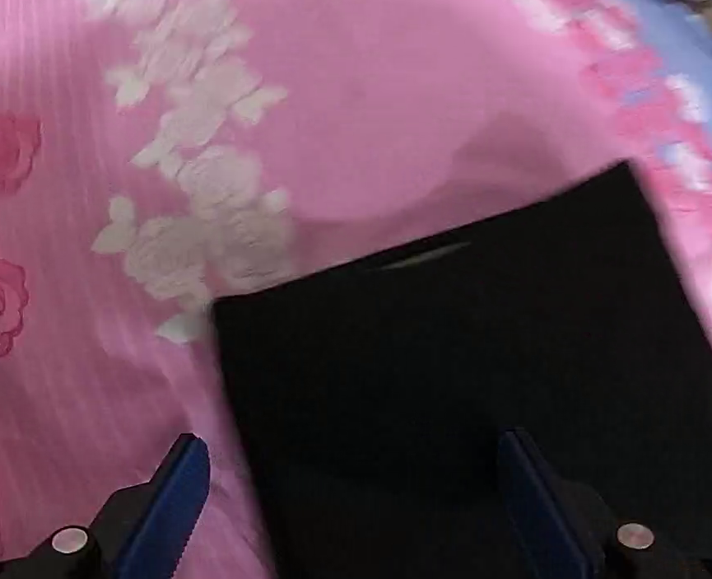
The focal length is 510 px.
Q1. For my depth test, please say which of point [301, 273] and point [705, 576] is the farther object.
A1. point [301, 273]

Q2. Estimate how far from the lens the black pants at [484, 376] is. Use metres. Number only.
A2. 0.153

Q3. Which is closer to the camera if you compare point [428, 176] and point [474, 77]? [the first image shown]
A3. point [428, 176]

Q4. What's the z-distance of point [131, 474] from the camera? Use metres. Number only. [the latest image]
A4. 0.126

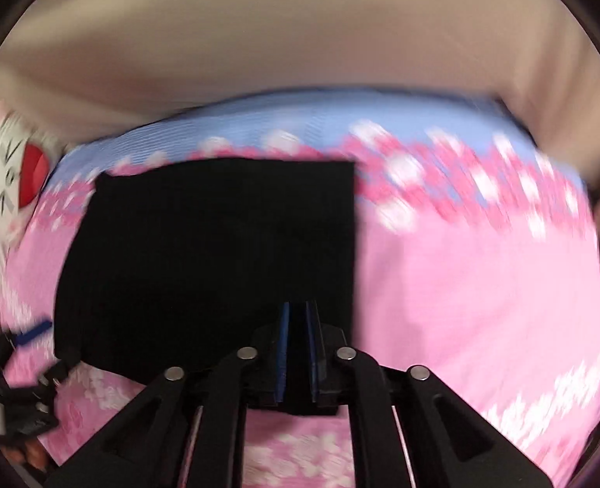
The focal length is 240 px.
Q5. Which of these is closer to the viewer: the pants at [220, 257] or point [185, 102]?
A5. pants at [220, 257]

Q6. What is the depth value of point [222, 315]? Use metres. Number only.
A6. 0.169

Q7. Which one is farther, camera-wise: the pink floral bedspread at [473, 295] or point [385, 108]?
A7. point [385, 108]

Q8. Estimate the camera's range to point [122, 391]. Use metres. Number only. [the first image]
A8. 0.134

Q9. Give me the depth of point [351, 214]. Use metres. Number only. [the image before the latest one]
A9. 0.178

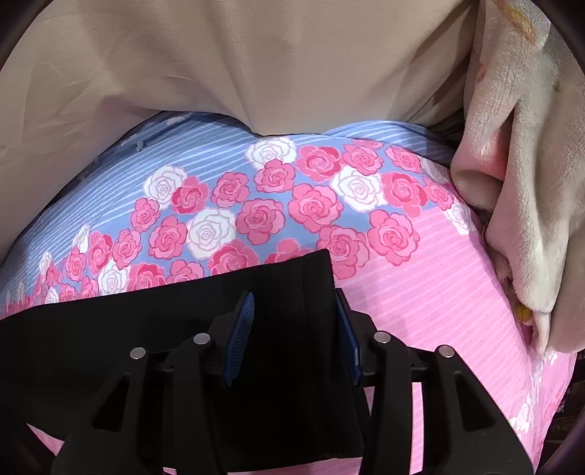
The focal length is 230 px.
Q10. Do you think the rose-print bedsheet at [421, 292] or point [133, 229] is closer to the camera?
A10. rose-print bedsheet at [421, 292]

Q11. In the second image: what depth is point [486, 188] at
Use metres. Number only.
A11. 0.198

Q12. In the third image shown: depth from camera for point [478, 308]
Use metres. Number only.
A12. 0.185

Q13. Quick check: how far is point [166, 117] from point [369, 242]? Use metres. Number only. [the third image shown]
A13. 0.357

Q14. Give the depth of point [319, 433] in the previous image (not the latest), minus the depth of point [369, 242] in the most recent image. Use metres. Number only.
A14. -0.086

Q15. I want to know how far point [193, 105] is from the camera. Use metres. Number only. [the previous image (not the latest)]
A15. 0.305

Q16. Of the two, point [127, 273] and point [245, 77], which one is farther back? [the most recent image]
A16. point [127, 273]

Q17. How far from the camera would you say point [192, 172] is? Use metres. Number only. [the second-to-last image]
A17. 0.234

